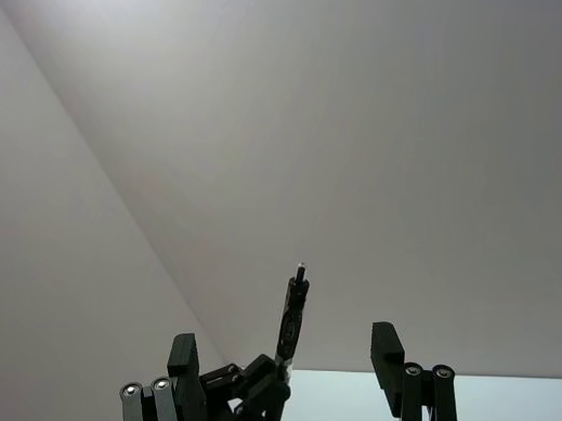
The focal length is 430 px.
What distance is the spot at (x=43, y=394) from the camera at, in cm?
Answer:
78.5 cm
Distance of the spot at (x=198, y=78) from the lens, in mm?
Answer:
638 mm
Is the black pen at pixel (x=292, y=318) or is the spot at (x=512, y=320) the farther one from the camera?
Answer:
the spot at (x=512, y=320)
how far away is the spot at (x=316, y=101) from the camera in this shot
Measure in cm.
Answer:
53.3 cm
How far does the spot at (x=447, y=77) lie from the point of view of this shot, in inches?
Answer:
16.8 in
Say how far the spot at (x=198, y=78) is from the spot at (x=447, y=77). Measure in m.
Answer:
0.363 m
